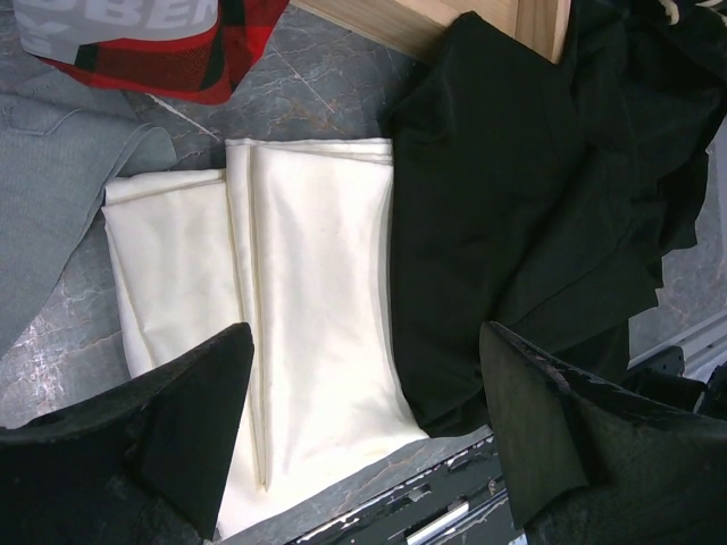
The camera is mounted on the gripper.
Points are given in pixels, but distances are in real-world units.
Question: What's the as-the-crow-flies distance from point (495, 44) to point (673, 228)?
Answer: 268 millimetres

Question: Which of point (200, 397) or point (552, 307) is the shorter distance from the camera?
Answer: Point (200, 397)

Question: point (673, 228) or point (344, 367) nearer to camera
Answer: Point (344, 367)

